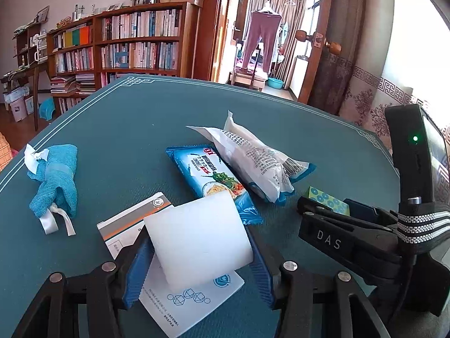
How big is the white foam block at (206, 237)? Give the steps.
True size ≈ 4.8 cm
Endpoints: (157, 256), (242, 224)
Apparent size = √((242 − 157)² + (256 − 224)²) = 91 px
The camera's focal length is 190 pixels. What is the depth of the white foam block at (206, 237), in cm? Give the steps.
Distance from the camera = focal length × true size / apparent size = 190 × 4.8 / 91 = 10.0 cm
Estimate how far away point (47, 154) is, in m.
0.15
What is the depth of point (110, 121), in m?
0.28
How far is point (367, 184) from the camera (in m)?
0.23
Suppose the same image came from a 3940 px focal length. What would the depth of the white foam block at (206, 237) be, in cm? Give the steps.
Distance from the camera = focal length × true size / apparent size = 3940 × 4.8 / 91 = 207.8 cm
